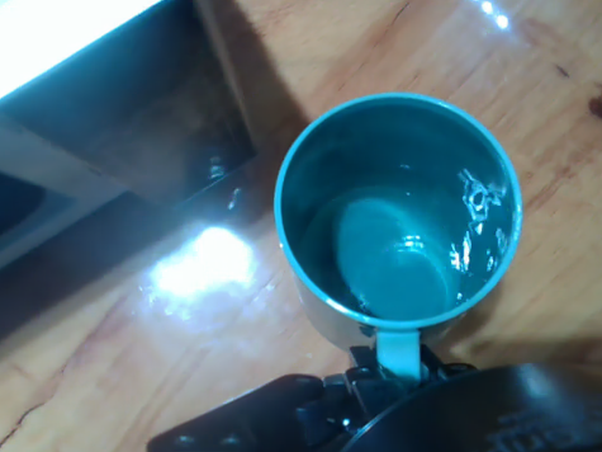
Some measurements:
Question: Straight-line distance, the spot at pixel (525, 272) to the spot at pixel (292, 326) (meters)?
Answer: Just about 0.178 m.

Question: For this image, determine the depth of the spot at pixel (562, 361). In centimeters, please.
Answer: It's about 42.3 cm away.

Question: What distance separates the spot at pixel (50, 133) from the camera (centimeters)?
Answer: The camera is 21.0 cm from the spot at pixel (50, 133).

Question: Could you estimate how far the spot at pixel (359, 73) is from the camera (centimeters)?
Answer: It's 45.0 cm away.

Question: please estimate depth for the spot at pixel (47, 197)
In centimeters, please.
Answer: I'd estimate 38.5 cm.

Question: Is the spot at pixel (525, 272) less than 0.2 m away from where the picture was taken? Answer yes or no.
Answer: no

